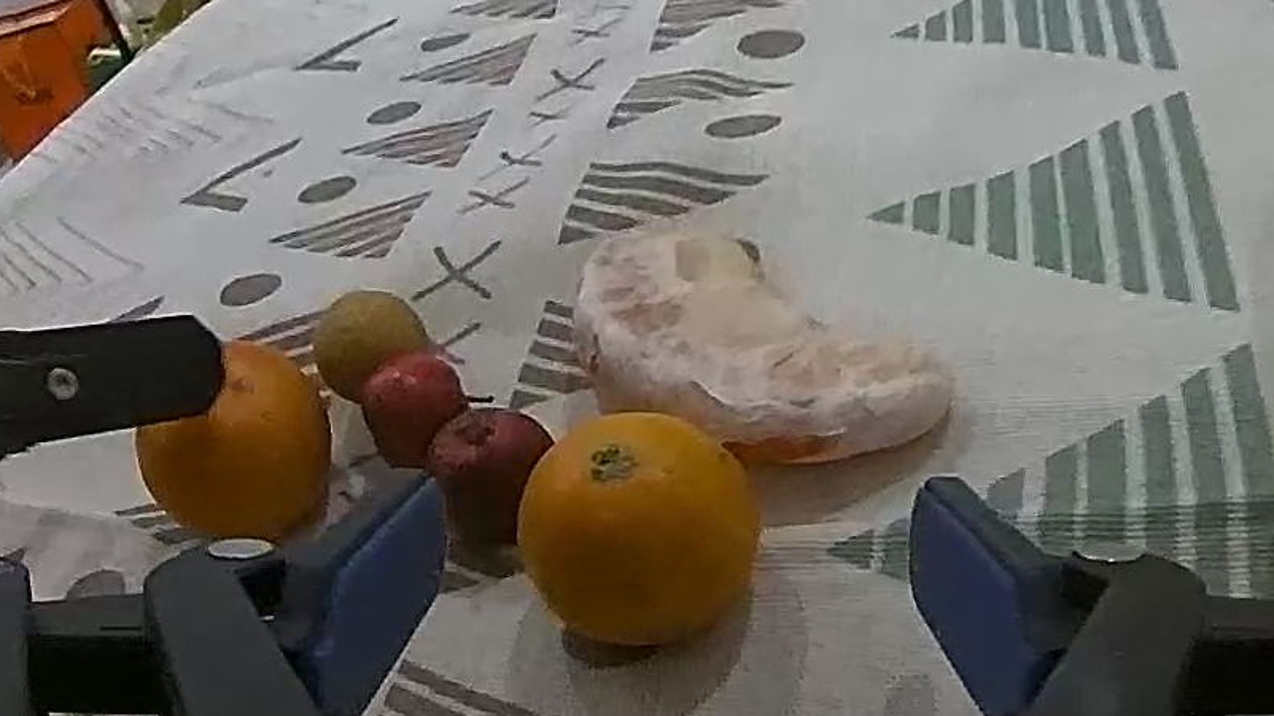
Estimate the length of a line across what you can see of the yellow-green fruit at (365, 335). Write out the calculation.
Physical size ~ 2.4 cm
Opposite edges: (316, 368), (409, 307)
Apparent size = sqrt((409 - 316)**2 + (368 - 307)**2) = 111 px
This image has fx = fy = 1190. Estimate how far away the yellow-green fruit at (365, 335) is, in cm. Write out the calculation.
Depth = focal length * physical size / apparent size = 1190 * 2.4 / 111 = 25.7 cm
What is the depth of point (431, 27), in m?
0.419
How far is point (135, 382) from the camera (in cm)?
17.9
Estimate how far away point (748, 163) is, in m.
0.282
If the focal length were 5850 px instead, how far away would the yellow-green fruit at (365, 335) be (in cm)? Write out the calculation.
Depth = focal length * physical size / apparent size = 5850 * 2.4 / 111 = 126.5 cm
